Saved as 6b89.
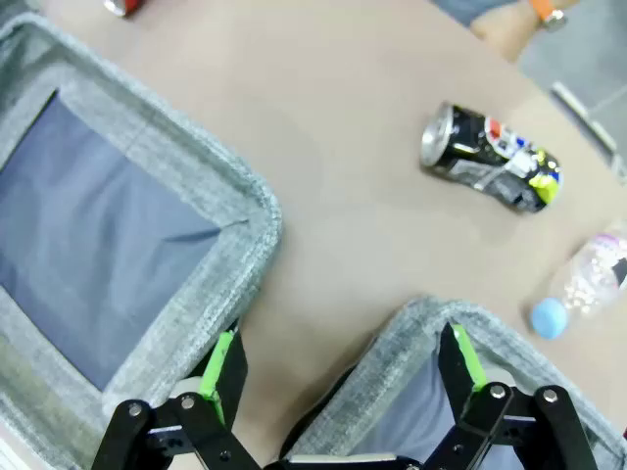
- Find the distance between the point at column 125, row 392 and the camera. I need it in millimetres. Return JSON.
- {"answer_mm": 215}
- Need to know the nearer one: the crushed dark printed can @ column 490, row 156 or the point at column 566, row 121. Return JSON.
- {"answer": "crushed dark printed can @ column 490, row 156"}
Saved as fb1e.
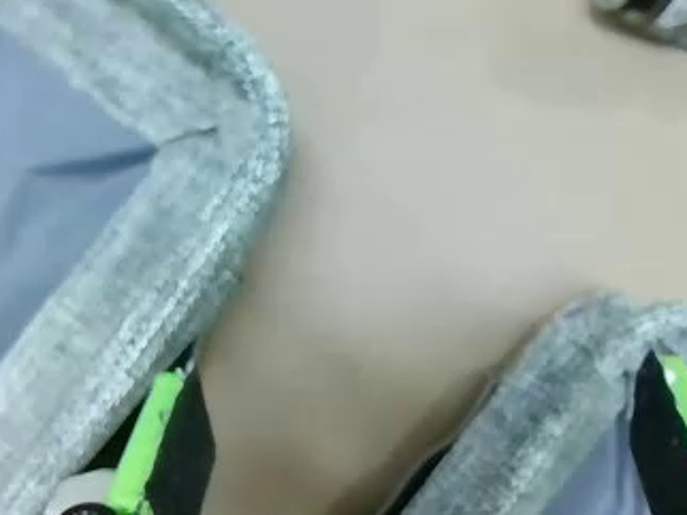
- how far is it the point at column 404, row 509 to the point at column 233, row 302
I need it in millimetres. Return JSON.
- {"answer_mm": 86}
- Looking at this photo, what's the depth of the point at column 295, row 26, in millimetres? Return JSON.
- {"answer_mm": 251}
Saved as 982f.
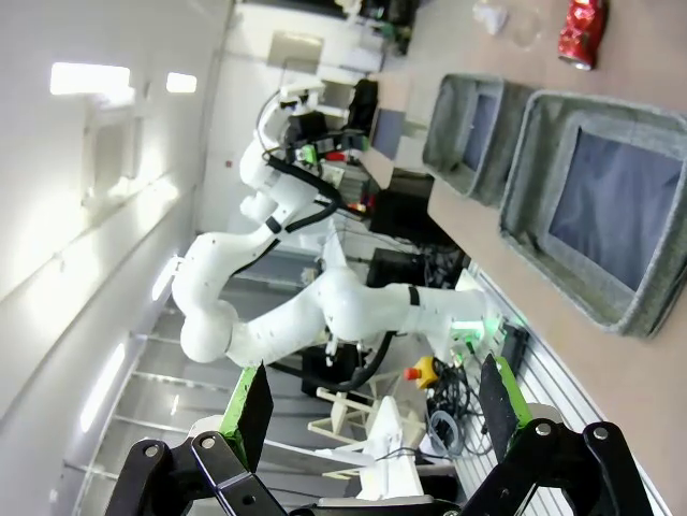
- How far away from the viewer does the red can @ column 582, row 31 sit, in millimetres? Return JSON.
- {"answer_mm": 397}
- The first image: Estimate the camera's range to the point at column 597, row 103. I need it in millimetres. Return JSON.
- {"answer_mm": 1328}
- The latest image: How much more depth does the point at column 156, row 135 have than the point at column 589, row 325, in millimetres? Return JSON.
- {"answer_mm": 2991}
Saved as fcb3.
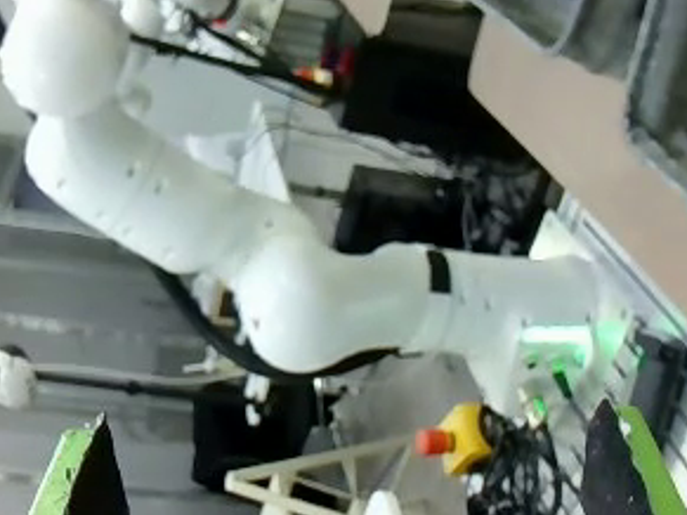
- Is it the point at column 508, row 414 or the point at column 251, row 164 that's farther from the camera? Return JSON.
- {"answer": "point at column 251, row 164"}
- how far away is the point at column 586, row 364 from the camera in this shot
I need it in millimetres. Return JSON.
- {"answer_mm": 921}
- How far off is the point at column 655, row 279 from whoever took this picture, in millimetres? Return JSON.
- {"answer_mm": 622}
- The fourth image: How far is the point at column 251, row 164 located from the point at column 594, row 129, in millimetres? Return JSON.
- {"answer_mm": 2109}
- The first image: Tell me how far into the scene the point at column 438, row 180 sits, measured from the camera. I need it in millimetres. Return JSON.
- {"answer_mm": 268}
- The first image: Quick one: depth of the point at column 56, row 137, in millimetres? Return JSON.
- {"answer_mm": 236}
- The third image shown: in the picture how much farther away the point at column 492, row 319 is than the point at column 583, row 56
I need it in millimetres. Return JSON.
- {"answer_mm": 462}
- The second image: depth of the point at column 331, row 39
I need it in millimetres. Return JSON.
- {"answer_mm": 252}
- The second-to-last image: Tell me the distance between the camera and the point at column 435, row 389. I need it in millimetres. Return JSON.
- {"answer_mm": 1075}
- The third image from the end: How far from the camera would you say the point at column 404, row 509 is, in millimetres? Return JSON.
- {"answer_mm": 245}
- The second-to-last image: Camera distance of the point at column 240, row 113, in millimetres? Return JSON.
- {"answer_mm": 5405}
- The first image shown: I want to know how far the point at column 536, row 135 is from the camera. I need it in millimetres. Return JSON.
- {"answer_mm": 286}
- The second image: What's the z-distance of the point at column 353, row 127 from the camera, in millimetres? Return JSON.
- {"answer_mm": 252}
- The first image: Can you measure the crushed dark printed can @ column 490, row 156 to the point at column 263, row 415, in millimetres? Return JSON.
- {"answer_mm": 246}
